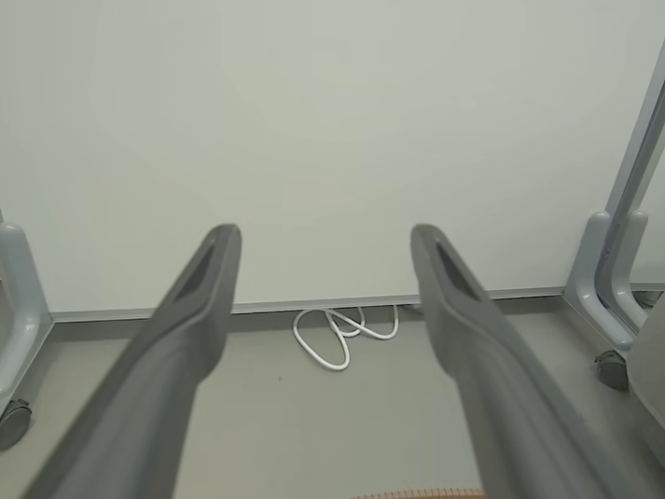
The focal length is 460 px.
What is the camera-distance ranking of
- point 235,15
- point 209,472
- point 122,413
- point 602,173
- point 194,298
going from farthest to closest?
point 602,173 → point 209,472 → point 235,15 → point 194,298 → point 122,413

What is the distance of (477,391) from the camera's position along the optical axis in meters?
0.071

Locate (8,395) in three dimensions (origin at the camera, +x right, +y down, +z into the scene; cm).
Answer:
(-43.9, 19.9, 63.2)

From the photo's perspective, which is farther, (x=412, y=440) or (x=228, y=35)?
(x=412, y=440)

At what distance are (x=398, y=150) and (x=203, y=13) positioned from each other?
12.84 inches

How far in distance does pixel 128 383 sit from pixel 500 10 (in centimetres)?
66.6

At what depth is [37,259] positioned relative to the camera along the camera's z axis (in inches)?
27.38

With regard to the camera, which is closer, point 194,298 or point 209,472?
point 194,298

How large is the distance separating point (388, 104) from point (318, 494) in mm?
528

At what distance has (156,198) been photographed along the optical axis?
664 millimetres

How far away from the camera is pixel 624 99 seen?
674 millimetres

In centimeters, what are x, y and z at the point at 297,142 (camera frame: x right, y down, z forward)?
(-4.9, -15.6, 64.5)

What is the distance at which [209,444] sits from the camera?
0.660m

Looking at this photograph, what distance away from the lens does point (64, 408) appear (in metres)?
0.695

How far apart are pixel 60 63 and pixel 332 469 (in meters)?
0.636

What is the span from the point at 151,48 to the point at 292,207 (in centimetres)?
29.3

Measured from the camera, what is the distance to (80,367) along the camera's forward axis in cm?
76.2

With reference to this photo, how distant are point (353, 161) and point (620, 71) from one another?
427mm

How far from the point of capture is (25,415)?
2.131 feet

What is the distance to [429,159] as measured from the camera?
0.687 meters

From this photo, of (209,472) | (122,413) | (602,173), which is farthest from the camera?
(602,173)

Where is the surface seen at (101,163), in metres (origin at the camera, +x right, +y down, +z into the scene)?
(-0.322, -0.120, 0.626)

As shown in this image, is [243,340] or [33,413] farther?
[243,340]
